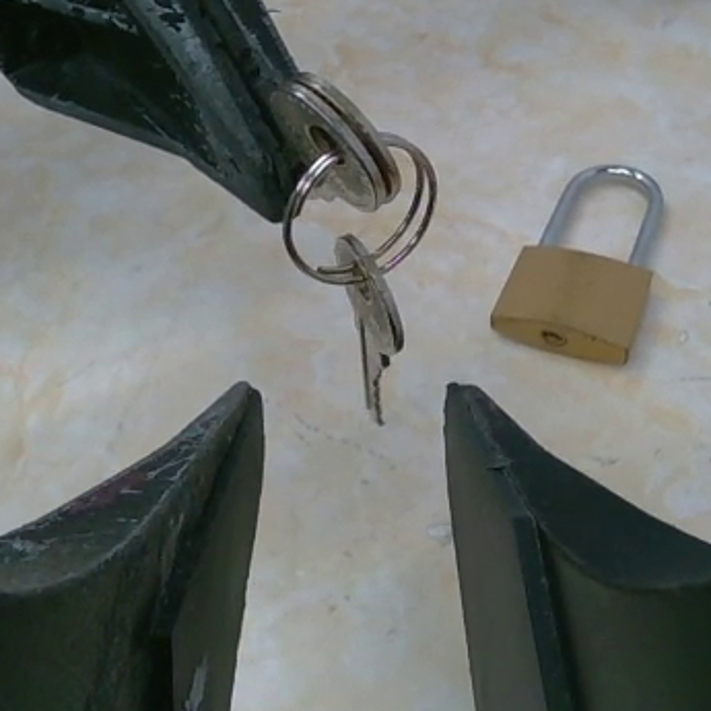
Left or right: which direction should I push the shackle @ (606,174) to widen its gap from the photo's centre line? Right
Dragging the shackle @ (606,174) to the right in the image: toward the centre or away from the centre? Away from the centre
